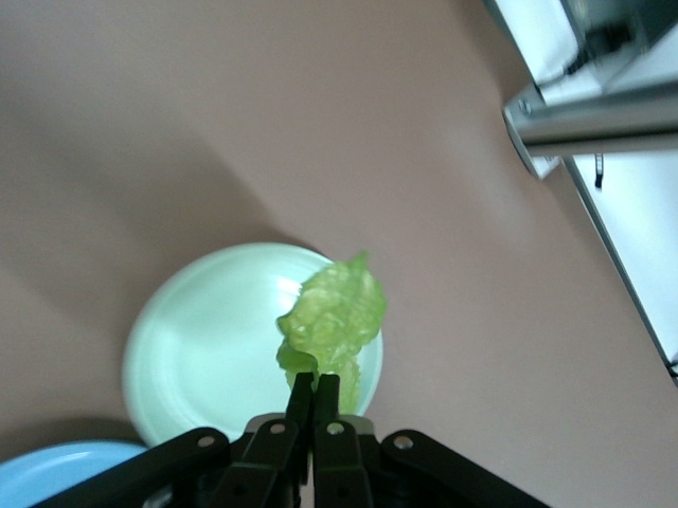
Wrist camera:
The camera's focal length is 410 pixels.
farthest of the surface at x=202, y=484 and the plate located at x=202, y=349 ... plate located at x=202, y=349
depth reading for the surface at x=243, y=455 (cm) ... 11
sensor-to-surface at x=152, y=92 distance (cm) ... 28
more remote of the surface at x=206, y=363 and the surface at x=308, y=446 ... surface at x=206, y=363
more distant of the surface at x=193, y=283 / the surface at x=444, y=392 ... surface at x=444, y=392
